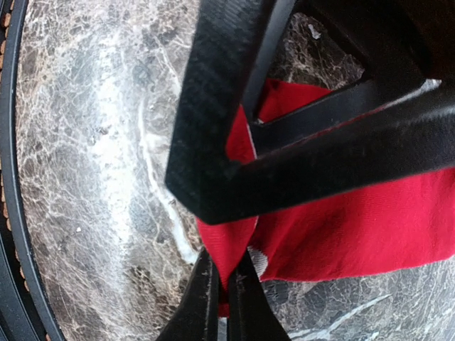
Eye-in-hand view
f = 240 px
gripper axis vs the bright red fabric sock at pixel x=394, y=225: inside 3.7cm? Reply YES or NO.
NO
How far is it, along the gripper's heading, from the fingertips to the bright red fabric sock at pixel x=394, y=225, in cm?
2cm along the approach axis.
